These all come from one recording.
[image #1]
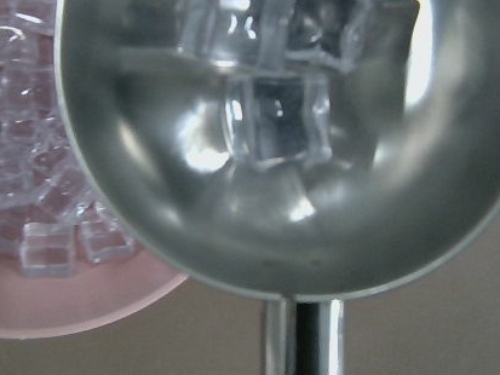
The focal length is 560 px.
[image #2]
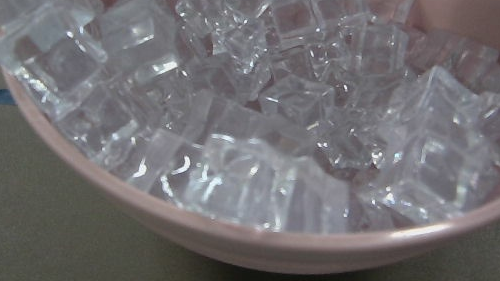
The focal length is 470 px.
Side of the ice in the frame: left.
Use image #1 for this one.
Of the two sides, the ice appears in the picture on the left.
